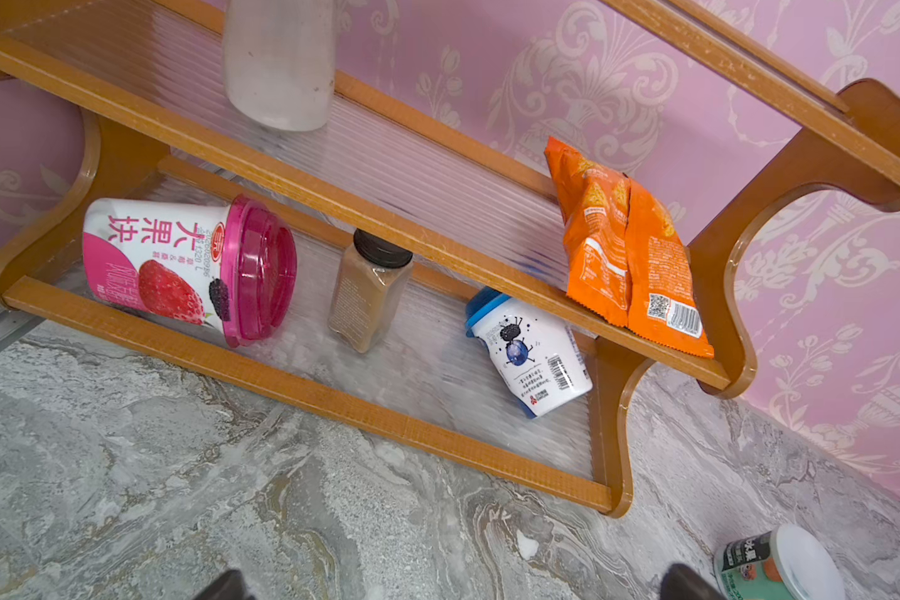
lateral gap from the gripper to the orange snack packet at (594, 189) = right: 9.1cm
wrist-cam vertical offset from the gripper axis to the orange snack packet at (594, 189) = up: 4.9cm
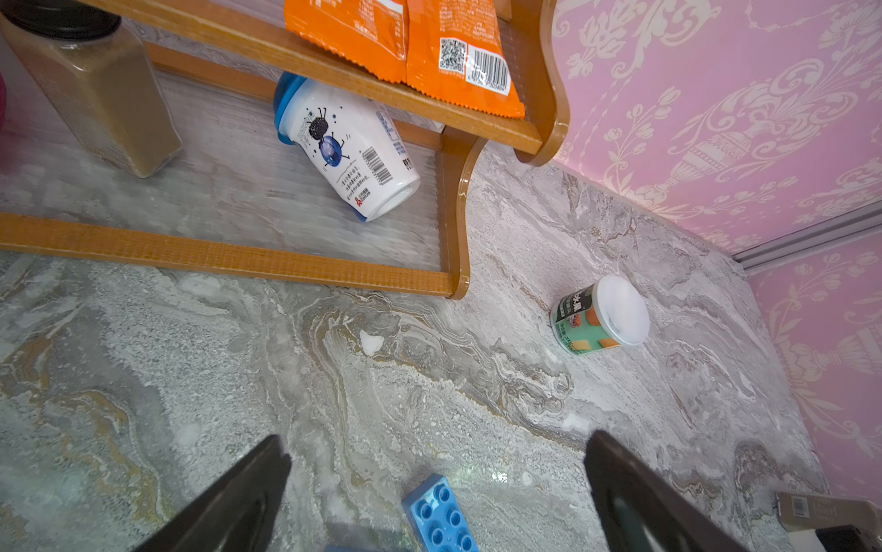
lateral gap from the gripper to the rack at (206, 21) = left: 9.4cm
wrist-cam vertical offset from the gripper axis to the rack = up: 11.6cm
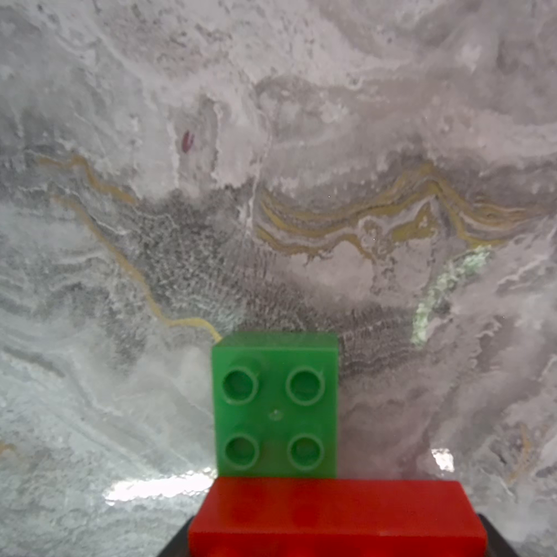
lateral gap from the gripper to the small green brick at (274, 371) = left: 1.5cm
wrist-cam vertical offset from the gripper axis to the small green brick = up: 3.8cm
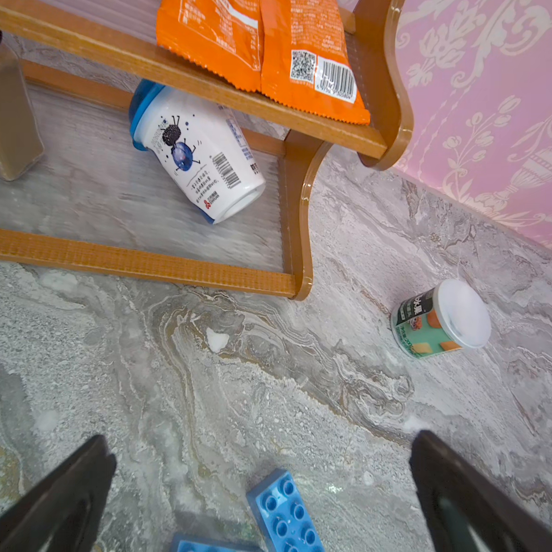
lateral gap from the gripper to the blue lego strip at (280, 512) = right: 1.2cm
wrist-cam vertical offset from the gripper axis to the rack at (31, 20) = up: 11.8cm
